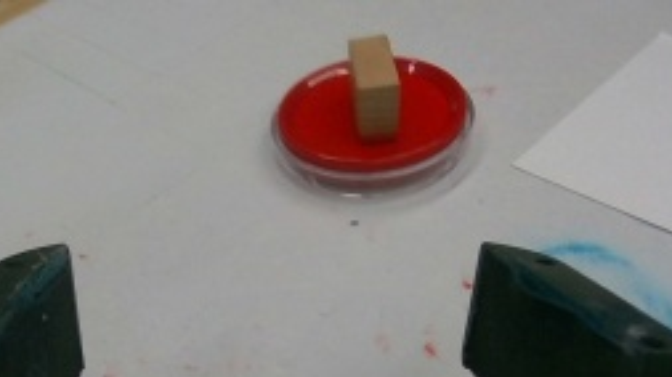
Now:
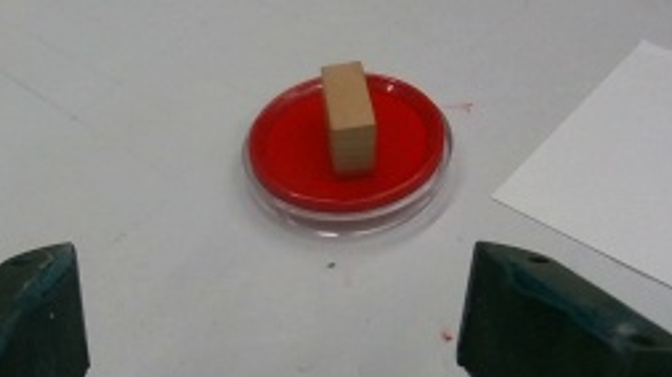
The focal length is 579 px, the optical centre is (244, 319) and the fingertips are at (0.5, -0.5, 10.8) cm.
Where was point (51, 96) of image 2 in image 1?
[91, 85]
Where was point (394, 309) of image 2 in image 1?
[415, 261]
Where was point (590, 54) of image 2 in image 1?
[610, 45]
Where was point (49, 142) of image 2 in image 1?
[86, 122]
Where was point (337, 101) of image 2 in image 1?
[364, 67]
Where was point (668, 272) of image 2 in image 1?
out of view
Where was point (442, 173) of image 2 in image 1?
[464, 141]
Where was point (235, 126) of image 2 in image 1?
[265, 103]
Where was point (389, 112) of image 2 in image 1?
[411, 88]
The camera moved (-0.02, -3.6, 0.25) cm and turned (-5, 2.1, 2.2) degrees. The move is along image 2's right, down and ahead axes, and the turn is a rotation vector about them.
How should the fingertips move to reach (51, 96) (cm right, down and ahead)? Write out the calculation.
Match in image 1: (91, 85)
Lens distortion: small
With the camera's turn undone = (91, 85) rotated by (5, -2.1, -2.2) degrees = (51, 28)
Disparity in y = 28 − 96 = -68 px
Pixels from centre = 28 − 319 = -291 px
Depth = (focal length × move down − pixels from centre × move ahead) ÷ disparity = (579 × (-3.6) − (-291) × 0.25) ÷ (-68) = (-2084.4 − (-72.75)) ÷ (-68) = -2011.65 ÷ (-68) = 29.6 cm
Right of the camera = (x − centre x) × depth ÷ focal length = (51 − 244) × 29.6 ÷ 579 = -9.9 cm
Down from the camera = (y − centre y) × depth ÷ focal length = (96 − 319) × 29.6 ÷ 579 = -11.4 cm
From the fingertips = (right, down, depth) − fingertips = (-9.9, -11.4, 29.6) − (0.5, -0.5, 10.8) = (-10.4, -10.9, 18.8) cm
Would the fingertips close on that exact spot? no
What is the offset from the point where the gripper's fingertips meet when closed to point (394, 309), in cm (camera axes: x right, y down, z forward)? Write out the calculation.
Match in image 1: (415, 261)
Lens distortion: small
With the camera's turn undone = (415, 261) rotated by (5, -2.1, -2.2) degrees = (391, 204)
Disparity in y = 204 − 309 = -105 px
Pixels from centre = 204 − 319 = -115 px
Depth = (focal length × move down − pixels from centre × move ahead) ÷ disparity = (579 × (-3.6) − (-115) × 0.25) ÷ (-105) = (-2084.4 − (-28.75)) ÷ (-105) = -2055.65 ÷ (-105) = 19.6 cm
Right of the camera = (x − centre x) × depth ÷ focal length = (394 − 244) × 19.6 ÷ 579 = 5.1 cm
Down from the camera = (y − centre y) × depth ÷ focal length = (309 − 319) × 19.6 ÷ 579 = -0.3 cm
From the fingertips = (right, down, depth) − fingertips = (5.1, -0.3, 19.6) − (0.5, -0.5, 10.8) = (4.6, 0.2, 8.8) cm
Would the fingertips close on that exact spot? no
